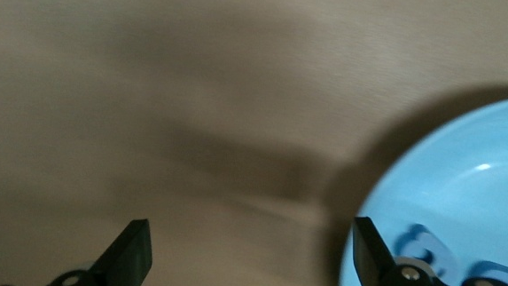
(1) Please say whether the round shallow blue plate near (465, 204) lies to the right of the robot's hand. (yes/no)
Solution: yes
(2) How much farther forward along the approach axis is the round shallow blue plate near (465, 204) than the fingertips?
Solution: 1.8 cm
